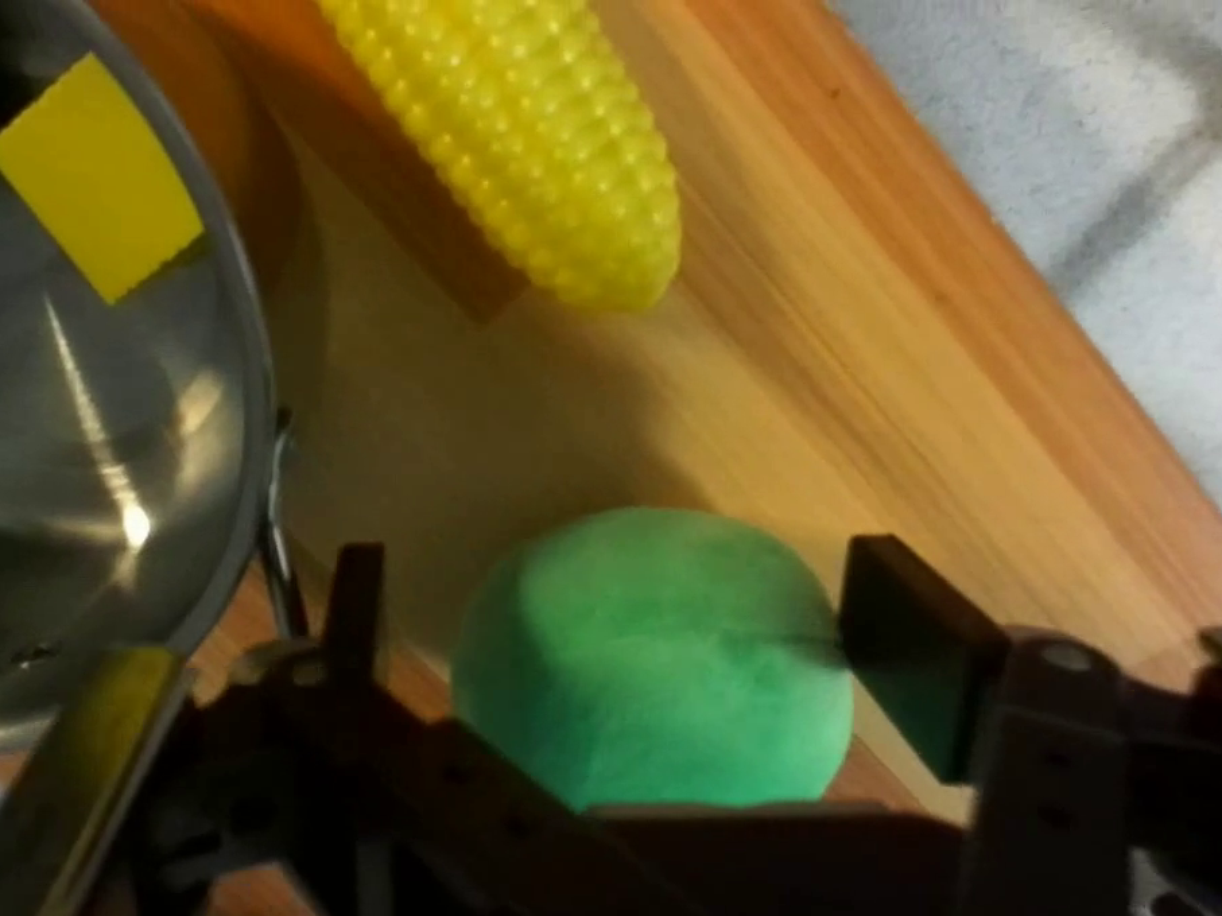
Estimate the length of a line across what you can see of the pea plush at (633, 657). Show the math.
Physical span ≈ 6.4 cm
Endpoints: (451, 661), (839, 654)
Span in pixels = √((839 − 451)² + (661 − 654)²) = 388 px
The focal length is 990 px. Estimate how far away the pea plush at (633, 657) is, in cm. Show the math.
Depth = focal length × physical span / span in pixels = 990 × 6.4 / 388 = 16.3 cm
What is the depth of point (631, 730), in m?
0.149
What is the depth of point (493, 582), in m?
0.174
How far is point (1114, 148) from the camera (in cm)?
71.9
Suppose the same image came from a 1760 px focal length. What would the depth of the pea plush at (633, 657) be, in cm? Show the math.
Depth = focal length × physical span / span in pixels = 1760 × 6.4 / 388 = 29.0 cm
